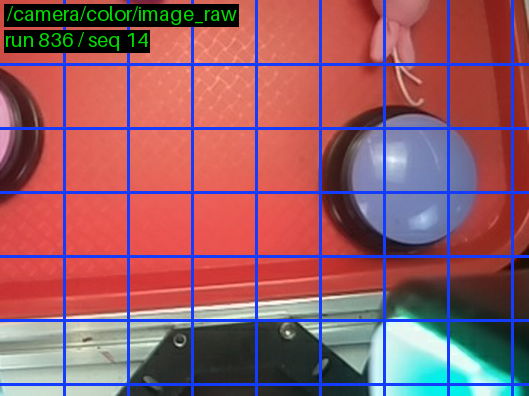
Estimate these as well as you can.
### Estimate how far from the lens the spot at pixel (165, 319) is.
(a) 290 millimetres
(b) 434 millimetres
(a) 290 millimetres

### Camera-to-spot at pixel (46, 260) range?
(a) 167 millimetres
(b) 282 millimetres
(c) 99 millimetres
(b) 282 millimetres

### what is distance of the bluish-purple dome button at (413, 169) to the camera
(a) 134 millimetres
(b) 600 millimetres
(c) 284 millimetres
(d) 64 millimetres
(c) 284 millimetres

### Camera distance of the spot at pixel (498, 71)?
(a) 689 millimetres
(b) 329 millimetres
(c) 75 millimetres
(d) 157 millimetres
(b) 329 millimetres

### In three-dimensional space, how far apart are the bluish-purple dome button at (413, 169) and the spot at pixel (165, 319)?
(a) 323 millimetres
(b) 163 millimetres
(b) 163 millimetres

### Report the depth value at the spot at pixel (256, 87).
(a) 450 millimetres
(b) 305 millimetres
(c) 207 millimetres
(b) 305 millimetres

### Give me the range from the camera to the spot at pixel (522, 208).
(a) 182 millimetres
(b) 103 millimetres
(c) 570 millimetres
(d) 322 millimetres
(d) 322 millimetres

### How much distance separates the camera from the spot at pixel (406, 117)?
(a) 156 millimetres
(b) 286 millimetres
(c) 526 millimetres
(b) 286 millimetres

